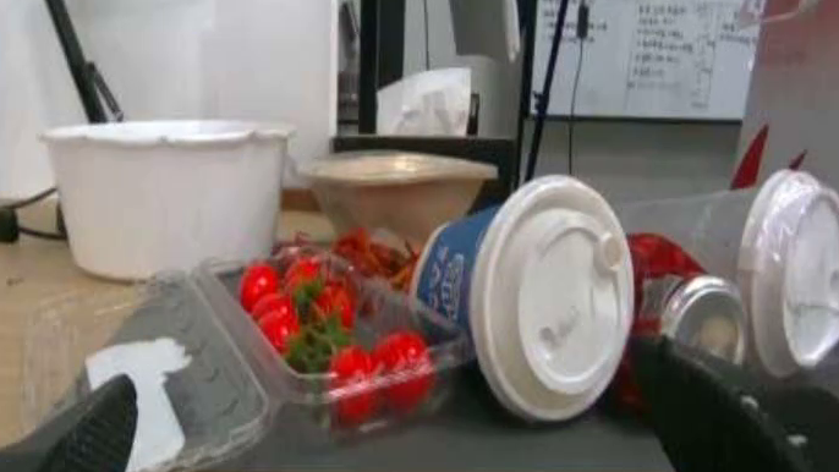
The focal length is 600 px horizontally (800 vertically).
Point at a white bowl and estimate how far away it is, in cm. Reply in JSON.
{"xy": [164, 195], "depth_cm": 45.8}
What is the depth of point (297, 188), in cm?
79.8
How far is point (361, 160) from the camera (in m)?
0.602
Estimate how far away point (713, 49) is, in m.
2.569
